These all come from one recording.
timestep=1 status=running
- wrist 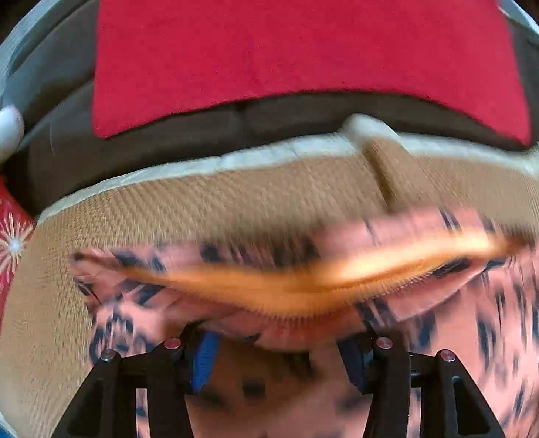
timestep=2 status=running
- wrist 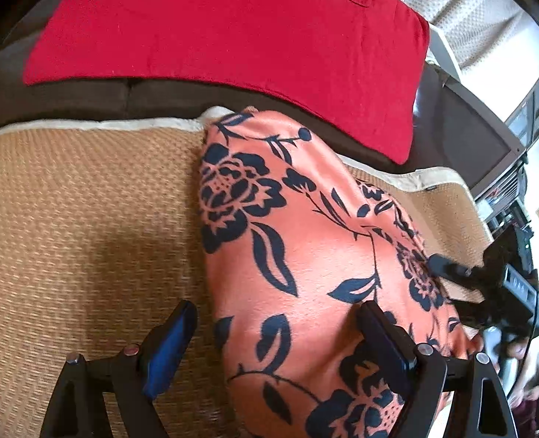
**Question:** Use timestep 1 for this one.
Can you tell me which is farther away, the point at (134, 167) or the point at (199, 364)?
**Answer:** point at (134, 167)

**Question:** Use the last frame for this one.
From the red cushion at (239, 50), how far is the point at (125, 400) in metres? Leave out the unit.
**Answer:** 0.389

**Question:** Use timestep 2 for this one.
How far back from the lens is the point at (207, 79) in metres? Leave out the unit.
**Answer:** 0.287

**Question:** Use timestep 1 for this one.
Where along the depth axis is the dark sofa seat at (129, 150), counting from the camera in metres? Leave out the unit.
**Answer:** 0.252

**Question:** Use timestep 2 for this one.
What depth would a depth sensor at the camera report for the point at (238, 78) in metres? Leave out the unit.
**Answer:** 0.302

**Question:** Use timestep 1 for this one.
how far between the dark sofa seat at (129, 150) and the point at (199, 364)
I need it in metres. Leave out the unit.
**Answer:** 0.280

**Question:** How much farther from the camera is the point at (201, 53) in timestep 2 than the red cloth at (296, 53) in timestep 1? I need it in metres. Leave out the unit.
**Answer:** 0.041

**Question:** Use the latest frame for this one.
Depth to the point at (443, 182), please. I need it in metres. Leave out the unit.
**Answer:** 0.491

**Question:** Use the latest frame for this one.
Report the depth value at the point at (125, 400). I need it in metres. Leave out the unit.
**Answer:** 0.041

